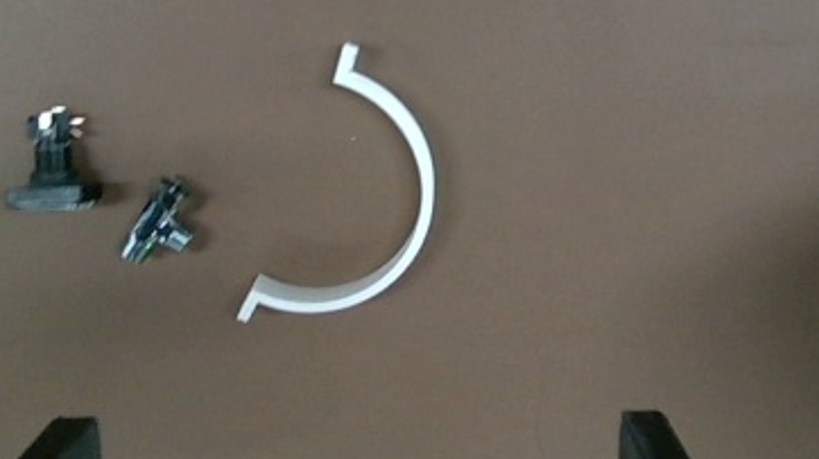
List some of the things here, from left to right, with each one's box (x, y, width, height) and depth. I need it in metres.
- small metal connector: [122, 176, 73, 86]; 0.566 m
- white curved plastic part: [238, 43, 196, 280]; 0.575 m

